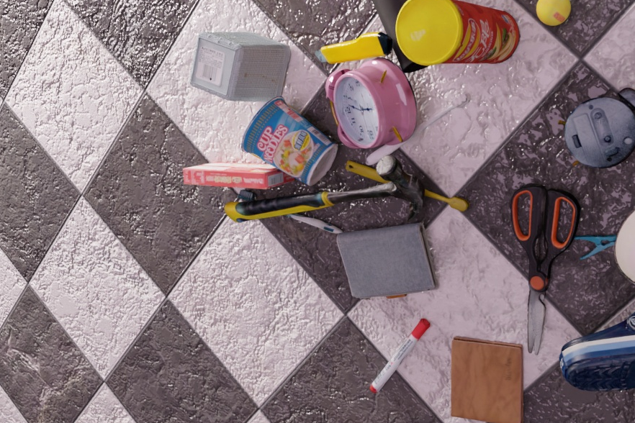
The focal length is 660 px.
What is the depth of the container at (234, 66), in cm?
94.2
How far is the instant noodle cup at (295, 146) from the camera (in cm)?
93.9
